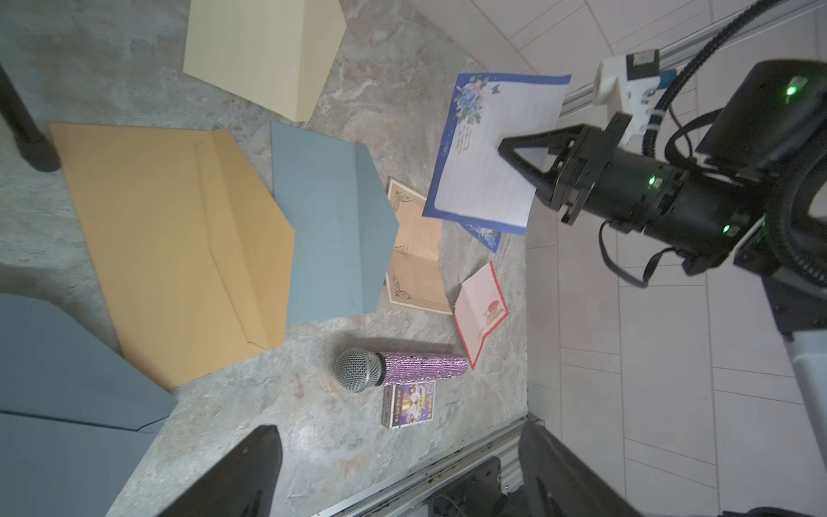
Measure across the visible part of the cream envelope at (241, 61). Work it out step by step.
Physical size ≈ 16.6 cm
Edges: (183, 61), (333, 61)
Apparent size = 333 - 183 = 150 px
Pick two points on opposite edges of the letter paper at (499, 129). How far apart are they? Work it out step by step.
Physical size ≈ 16.4 cm
Edges: (475, 227), (514, 74)
Apparent size = sqrt((514 - 475)^2 + (227 - 74)^2) = 158 px
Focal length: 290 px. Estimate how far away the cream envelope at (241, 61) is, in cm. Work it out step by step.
Depth = focal length * physical size / apparent size = 290 * 16.6 / 150 = 32.1 cm
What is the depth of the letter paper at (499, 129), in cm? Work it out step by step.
Depth = focal length * physical size / apparent size = 290 * 16.4 / 158 = 30.1 cm
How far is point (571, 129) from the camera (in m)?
0.275
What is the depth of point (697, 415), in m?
0.518
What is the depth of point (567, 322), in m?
0.685
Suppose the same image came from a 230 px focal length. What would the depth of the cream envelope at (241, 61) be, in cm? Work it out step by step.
Depth = focal length * physical size / apparent size = 230 * 16.6 / 150 = 25.5 cm
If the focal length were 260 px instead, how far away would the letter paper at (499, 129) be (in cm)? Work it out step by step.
Depth = focal length * physical size / apparent size = 260 * 16.4 / 158 = 27.0 cm
